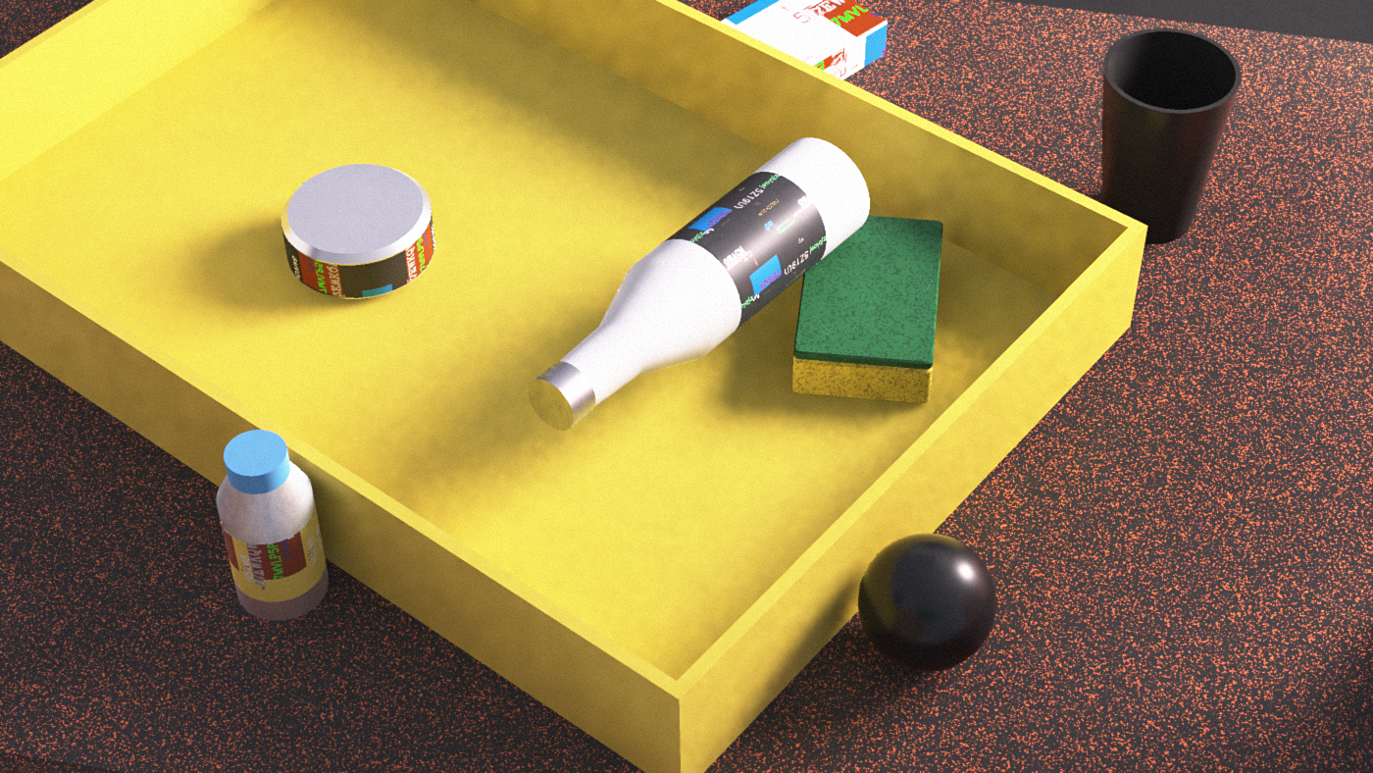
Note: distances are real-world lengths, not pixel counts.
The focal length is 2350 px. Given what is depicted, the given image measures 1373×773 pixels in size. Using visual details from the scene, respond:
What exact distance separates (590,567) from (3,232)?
434 mm

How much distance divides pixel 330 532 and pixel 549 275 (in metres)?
0.236

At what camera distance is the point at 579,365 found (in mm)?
1166

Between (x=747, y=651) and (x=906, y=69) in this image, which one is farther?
(x=906, y=69)

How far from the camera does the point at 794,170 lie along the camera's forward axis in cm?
126.1

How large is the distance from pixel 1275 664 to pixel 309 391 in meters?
0.528

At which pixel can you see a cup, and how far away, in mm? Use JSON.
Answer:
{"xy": [1160, 141], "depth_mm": 1297}

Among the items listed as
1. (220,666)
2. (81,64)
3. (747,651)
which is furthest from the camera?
(81,64)

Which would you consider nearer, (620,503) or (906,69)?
(620,503)

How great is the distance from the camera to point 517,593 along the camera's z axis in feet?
3.573

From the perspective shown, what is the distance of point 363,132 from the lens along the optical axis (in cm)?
143.4

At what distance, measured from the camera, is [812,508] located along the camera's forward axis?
48.01 inches

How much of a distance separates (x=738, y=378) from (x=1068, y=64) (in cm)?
34.9

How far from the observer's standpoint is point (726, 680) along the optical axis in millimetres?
1080

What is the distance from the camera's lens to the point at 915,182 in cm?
135.1

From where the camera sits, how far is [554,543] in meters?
1.204

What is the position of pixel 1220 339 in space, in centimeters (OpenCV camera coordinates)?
(29.7, -2.6, 130.7)

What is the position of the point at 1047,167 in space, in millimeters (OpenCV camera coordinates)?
(217, -131, 1411)
